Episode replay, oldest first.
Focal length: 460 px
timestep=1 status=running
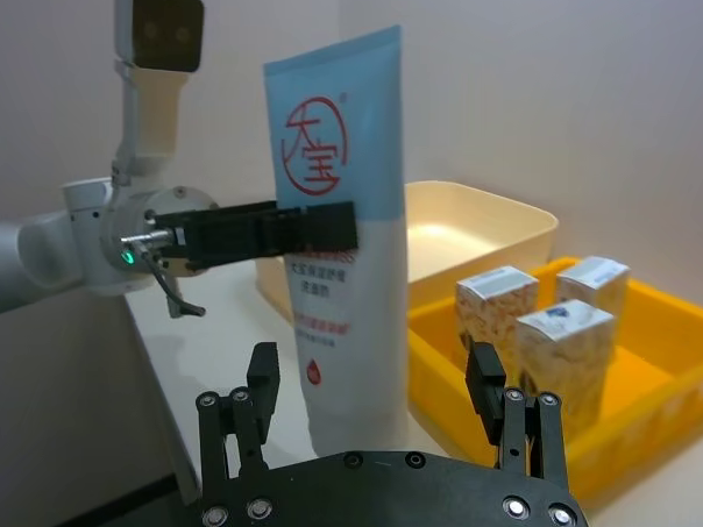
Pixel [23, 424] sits 82.9 centimeters from the camera.
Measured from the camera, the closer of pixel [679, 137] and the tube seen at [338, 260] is the tube seen at [338, 260].
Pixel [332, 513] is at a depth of 10.7 centimeters.
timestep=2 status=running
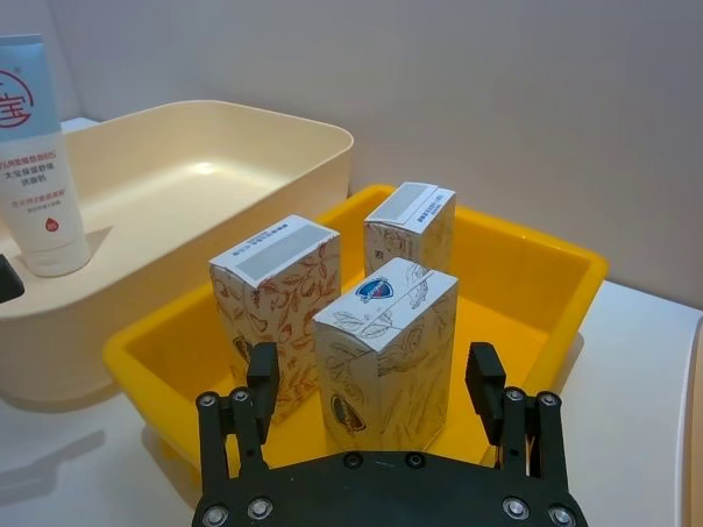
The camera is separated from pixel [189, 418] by 18.2 centimeters.
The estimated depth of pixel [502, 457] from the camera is 13.0 centimeters.
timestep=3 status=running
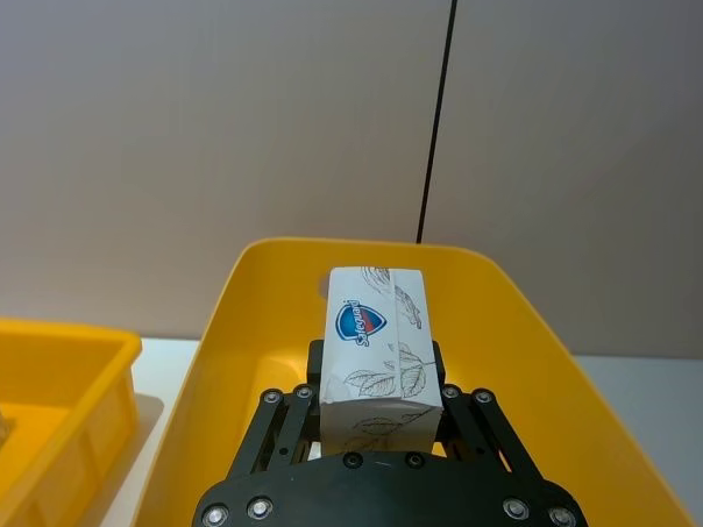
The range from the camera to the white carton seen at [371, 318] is 15.2 centimeters.
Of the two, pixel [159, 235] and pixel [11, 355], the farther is pixel [159, 235].
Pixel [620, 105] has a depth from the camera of 35.8 centimeters.
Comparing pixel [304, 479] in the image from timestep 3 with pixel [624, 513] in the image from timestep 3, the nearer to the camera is pixel [304, 479] in the image from timestep 3.
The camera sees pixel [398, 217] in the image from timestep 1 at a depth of 17.0 centimeters.
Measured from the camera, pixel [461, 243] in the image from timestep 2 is 33.7 centimeters away.
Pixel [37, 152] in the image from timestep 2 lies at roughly 33.1 centimeters from the camera.
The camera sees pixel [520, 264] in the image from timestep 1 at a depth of 53.7 centimeters.
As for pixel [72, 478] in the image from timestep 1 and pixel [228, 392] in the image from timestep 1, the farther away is pixel [72, 478] in the image from timestep 1.
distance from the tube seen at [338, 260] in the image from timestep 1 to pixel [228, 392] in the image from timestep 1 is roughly 29.5 centimeters
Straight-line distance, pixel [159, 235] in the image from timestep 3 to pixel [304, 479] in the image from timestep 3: 32.3 centimeters.
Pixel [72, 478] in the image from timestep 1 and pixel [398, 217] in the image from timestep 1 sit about 107.2 centimeters from each other.
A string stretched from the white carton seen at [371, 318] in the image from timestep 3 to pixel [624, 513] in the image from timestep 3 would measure 15.5 centimeters.
